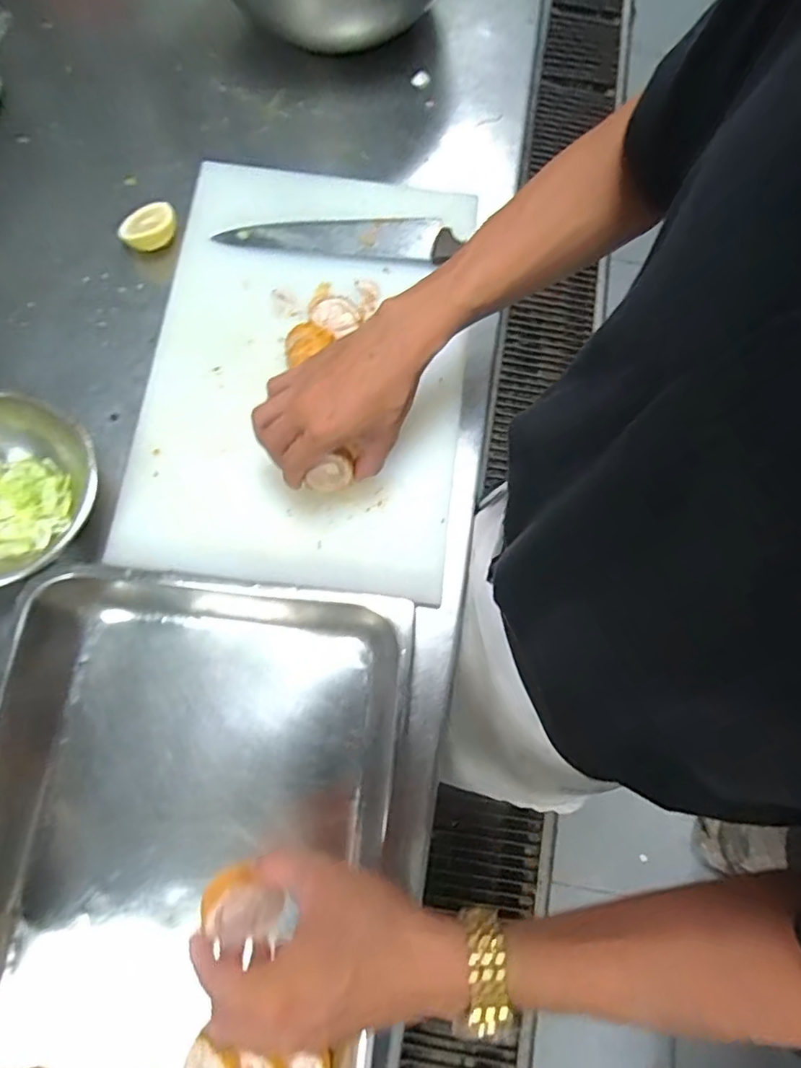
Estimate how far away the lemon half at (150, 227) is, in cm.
61.3
